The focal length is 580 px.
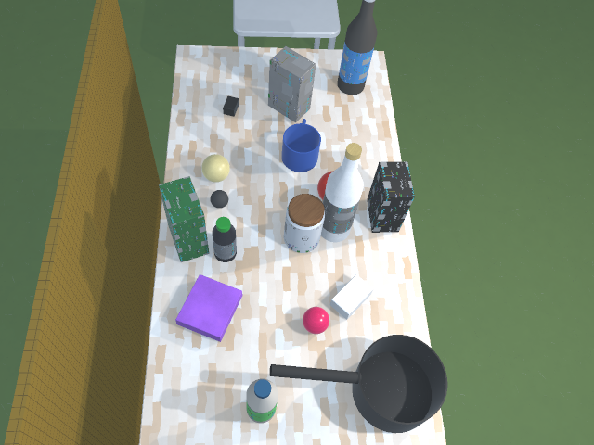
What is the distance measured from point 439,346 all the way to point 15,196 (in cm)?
181.5

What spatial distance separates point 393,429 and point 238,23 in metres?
1.789

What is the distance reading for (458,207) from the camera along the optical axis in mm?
2534

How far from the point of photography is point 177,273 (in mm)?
1272

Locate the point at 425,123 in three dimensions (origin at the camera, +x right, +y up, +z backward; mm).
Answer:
(613, 471, -2764)

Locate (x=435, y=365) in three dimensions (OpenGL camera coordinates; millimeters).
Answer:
(272, -281, -1137)

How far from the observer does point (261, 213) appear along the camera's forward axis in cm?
136.5

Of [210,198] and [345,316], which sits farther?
[210,198]

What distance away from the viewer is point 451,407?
2089mm

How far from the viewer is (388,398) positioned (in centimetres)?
116.2

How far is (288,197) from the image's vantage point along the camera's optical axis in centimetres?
139.2

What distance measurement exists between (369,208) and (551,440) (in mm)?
1284

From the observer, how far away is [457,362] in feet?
7.142

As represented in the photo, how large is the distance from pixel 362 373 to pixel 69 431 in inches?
22.94

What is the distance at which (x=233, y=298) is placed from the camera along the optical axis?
1.219 meters

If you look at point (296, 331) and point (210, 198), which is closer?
point (296, 331)

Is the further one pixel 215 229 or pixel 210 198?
pixel 210 198
